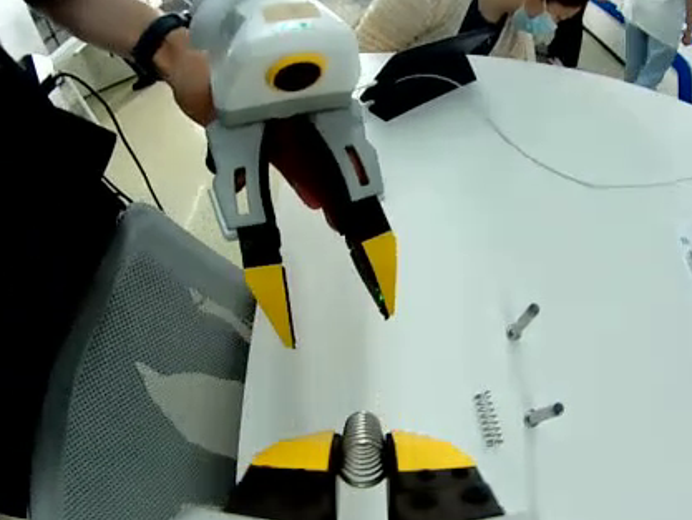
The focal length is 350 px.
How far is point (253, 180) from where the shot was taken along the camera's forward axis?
179 millimetres

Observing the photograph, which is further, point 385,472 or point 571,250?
point 571,250

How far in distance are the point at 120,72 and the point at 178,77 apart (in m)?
3.595

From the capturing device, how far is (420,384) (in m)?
0.296

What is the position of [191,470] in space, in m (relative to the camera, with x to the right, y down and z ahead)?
(-0.161, 0.212, 0.284)

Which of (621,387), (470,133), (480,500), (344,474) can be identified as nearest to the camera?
(480,500)

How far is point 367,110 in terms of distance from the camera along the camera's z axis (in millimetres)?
520

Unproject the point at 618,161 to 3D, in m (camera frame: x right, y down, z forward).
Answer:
(0.432, -0.162, 0.419)

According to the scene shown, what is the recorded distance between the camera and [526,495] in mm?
225

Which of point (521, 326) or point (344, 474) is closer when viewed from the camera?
point (344, 474)

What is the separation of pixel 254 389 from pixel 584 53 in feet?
10.815

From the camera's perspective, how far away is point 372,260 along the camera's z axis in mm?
193

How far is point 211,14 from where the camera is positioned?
0.120 metres

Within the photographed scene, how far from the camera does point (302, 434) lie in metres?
0.282

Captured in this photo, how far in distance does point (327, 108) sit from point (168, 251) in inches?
7.89

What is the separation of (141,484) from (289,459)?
27.3 cm

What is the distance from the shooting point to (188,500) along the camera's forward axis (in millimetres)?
267

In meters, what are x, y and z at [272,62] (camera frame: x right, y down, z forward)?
(-0.032, -0.083, 0.129)

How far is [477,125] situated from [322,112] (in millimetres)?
380

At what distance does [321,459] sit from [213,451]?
0.304 metres

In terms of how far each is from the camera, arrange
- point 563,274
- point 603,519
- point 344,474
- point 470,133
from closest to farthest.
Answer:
1. point 344,474
2. point 603,519
3. point 563,274
4. point 470,133

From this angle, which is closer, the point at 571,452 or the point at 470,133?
the point at 571,452

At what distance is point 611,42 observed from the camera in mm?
2058
